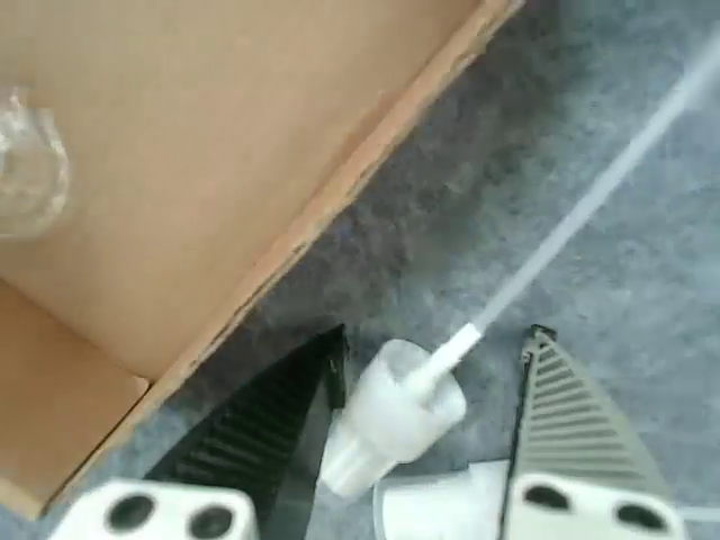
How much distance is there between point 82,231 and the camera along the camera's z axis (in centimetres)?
12.4

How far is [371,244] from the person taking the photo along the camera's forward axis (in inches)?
4.57

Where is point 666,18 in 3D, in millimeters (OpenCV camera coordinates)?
(58, -47, 95)

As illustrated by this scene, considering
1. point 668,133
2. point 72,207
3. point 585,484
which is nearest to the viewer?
point 585,484

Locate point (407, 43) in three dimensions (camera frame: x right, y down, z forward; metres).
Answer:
(0.010, -0.045, 0.102)

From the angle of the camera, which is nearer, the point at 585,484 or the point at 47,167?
the point at 585,484

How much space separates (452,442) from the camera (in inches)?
5.15

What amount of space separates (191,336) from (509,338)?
0.08 meters

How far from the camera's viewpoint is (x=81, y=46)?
4.35 inches

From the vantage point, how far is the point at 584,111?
0.10m

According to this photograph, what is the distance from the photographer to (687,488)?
0.13m

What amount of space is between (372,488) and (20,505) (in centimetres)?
8.2

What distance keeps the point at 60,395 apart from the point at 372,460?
71mm

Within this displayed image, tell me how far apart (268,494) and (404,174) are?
0.07 metres

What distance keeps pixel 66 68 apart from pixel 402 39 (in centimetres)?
7.4

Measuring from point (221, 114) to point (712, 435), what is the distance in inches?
5.37

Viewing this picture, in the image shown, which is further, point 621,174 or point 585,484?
point 621,174

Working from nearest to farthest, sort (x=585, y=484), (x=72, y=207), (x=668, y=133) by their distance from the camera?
(x=585, y=484)
(x=668, y=133)
(x=72, y=207)

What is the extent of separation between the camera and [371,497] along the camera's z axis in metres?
0.14

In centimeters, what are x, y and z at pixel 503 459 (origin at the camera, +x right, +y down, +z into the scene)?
(3.7, 4.9, 13.0)

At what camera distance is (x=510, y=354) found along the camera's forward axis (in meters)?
0.12

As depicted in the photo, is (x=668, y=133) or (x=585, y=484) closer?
(x=585, y=484)

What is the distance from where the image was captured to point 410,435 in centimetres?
11.2
